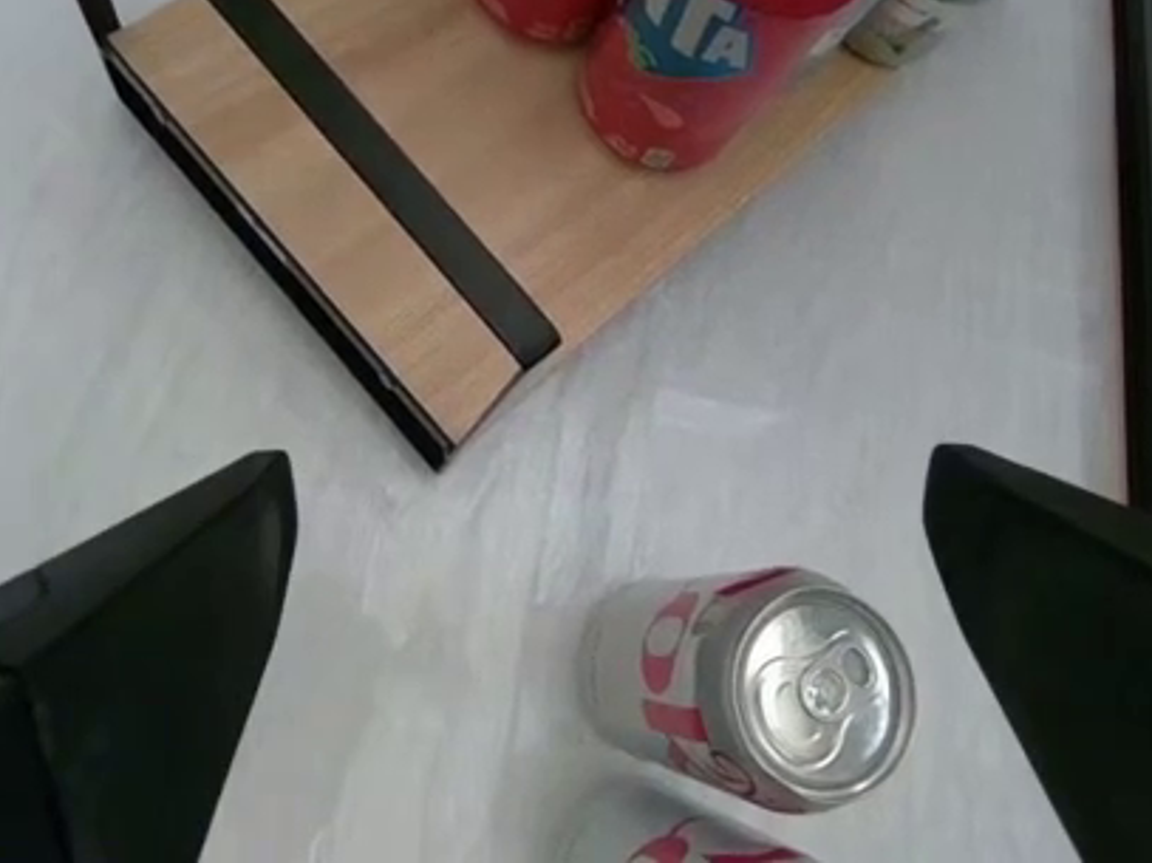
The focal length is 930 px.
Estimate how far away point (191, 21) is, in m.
0.338
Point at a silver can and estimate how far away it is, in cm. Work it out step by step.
Location: (757, 691)
Opposite edges: (705, 783), (794, 566)
Apparent span = √((794 − 705)² + (783 − 566)²) = 235 px
Real span ≈ 6.7 cm
Depth = focal length × real span ÷ apparent span = 930 × 6.7 ÷ 235 = 26.5 cm
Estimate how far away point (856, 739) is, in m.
0.243
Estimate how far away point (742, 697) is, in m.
0.243
